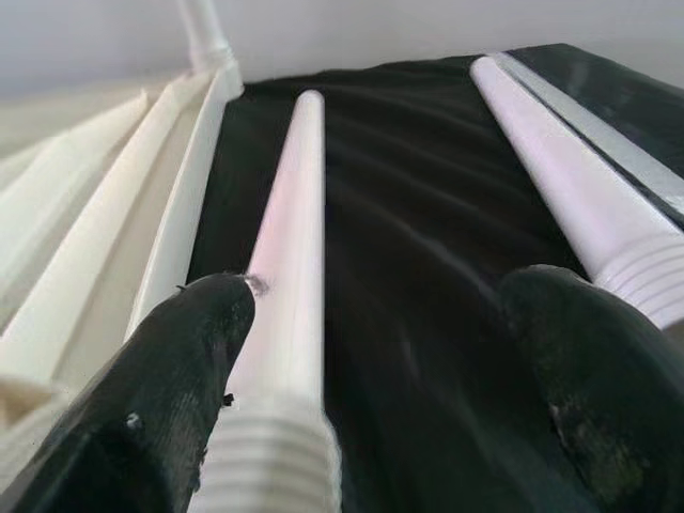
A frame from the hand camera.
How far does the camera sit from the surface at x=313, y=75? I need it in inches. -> 19.4 inches
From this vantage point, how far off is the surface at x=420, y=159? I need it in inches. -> 12.7 inches
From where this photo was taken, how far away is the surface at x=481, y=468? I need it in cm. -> 14.4 centimetres
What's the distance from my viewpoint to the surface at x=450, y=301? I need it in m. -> 0.206 metres
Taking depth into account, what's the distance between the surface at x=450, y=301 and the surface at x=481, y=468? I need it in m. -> 0.079 metres
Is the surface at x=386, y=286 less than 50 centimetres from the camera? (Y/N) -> Y
